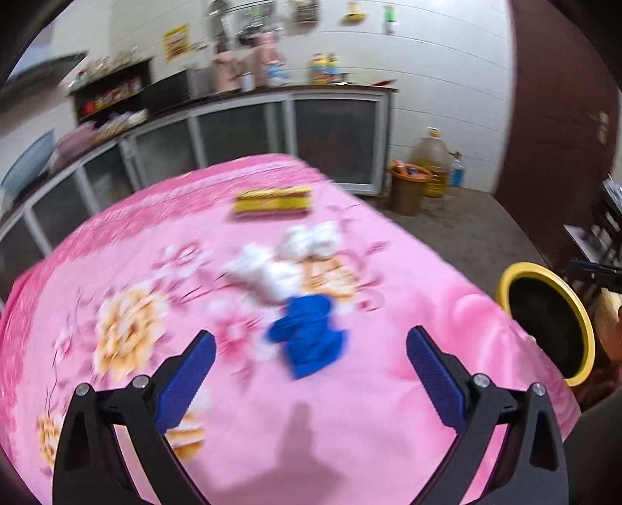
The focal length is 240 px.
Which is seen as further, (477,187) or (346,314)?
(477,187)

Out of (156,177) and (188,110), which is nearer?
(188,110)

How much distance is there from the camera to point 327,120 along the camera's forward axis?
1063 millimetres

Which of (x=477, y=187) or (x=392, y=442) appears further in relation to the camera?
(x=477, y=187)

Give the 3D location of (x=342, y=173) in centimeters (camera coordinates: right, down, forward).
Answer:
(17.6, -51.5, 127.4)

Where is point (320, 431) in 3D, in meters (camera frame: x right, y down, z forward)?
(0.008, 0.128, 0.151)

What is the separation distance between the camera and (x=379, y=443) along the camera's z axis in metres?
0.138

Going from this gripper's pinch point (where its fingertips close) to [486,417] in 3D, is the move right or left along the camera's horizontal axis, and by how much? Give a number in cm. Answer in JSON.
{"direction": "right", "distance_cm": 5.2}

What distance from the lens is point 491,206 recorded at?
1486mm

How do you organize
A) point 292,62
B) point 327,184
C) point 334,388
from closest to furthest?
point 334,388
point 327,184
point 292,62

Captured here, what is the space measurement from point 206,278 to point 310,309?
143mm

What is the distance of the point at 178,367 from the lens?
0.251 ft

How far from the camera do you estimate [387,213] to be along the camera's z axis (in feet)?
4.524

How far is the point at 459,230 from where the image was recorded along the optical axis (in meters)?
1.250

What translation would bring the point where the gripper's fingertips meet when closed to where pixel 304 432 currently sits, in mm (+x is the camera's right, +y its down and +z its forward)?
(-5, 94, 20)

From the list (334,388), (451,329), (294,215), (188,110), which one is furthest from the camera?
(188,110)

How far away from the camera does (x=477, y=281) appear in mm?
941

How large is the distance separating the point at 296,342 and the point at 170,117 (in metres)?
1.529

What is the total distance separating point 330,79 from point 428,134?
2.612 ft

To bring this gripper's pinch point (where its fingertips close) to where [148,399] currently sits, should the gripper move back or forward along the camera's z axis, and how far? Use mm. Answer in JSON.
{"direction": "back", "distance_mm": 73}

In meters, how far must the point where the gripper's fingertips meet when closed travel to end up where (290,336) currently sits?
0.076

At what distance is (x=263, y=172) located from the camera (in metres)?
0.524

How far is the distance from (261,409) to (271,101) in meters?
1.261

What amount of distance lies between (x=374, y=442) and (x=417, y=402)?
4.9 cm

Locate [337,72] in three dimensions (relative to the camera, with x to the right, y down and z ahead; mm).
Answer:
(177, -1278, 1202)

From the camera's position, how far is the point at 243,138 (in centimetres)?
115.9

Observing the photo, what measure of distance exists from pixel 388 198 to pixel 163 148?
59.85 inches
